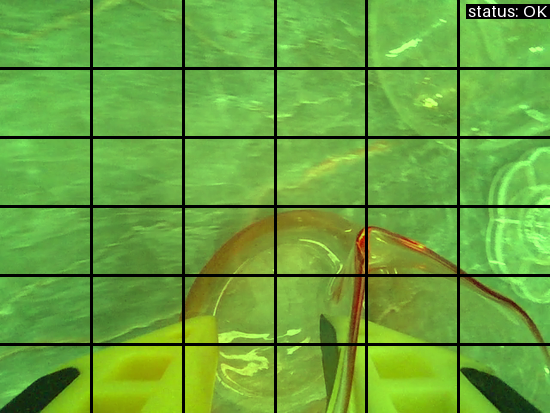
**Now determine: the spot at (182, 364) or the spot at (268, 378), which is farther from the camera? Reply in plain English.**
Comparing the spot at (182, 364) with the spot at (268, 378), the object at greater depth is the spot at (268, 378).

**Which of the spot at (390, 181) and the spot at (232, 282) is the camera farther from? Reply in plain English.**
Seen from the camera, of the spot at (390, 181) and the spot at (232, 282) the further one is the spot at (390, 181).

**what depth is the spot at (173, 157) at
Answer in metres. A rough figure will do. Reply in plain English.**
Along the camera's viewing axis, the spot at (173, 157) is 0.13 m out.

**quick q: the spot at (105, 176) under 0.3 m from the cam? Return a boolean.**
True

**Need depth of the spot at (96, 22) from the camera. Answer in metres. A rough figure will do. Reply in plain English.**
The distance from the camera to the spot at (96, 22) is 0.12 m.

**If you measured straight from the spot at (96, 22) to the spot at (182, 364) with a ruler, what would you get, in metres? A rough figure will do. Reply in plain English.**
The actual distance between the spot at (96, 22) and the spot at (182, 364) is close to 0.12 m.

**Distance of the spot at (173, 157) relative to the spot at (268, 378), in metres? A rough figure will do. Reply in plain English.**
Straight-line distance, the spot at (268, 378) to the spot at (173, 157): 0.10 m.

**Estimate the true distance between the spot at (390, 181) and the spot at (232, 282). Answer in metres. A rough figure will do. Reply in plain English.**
The 3D distance between the spot at (390, 181) and the spot at (232, 282) comes to 0.10 m.

